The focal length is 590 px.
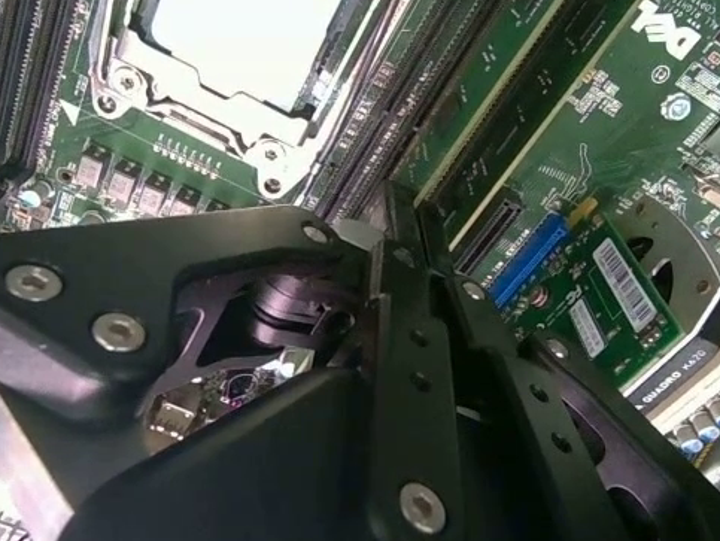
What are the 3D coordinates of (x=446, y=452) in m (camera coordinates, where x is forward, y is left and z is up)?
(0.076, -0.011, -0.023)

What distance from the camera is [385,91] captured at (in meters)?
0.171

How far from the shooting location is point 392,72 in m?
0.168

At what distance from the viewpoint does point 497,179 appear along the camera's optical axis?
15.5 cm

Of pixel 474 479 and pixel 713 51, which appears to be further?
pixel 713 51

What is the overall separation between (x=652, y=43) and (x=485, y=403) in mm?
121

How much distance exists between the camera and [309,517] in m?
0.066

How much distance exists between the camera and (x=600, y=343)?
0.492 ft

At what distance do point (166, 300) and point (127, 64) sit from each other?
113 millimetres

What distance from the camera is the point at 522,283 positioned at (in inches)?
7.71

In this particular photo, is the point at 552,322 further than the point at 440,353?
Yes

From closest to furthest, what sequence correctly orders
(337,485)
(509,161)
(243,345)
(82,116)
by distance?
(337,485), (243,345), (509,161), (82,116)

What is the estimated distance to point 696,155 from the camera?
17.9 cm

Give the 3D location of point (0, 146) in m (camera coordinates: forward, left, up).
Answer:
(0.185, 0.114, 0.039)

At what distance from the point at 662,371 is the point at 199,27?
146 mm

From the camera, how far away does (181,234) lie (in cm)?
9.6

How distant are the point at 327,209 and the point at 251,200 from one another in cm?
2.6

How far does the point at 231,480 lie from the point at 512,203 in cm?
13.8

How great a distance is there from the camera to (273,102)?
0.170 metres

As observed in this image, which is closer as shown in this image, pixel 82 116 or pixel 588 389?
pixel 588 389

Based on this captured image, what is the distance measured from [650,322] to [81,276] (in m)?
0.121

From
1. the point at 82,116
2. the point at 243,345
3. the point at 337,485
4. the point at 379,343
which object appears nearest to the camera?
the point at 337,485

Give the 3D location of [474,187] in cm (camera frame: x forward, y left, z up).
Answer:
(16.6, -3.2, 2.4)
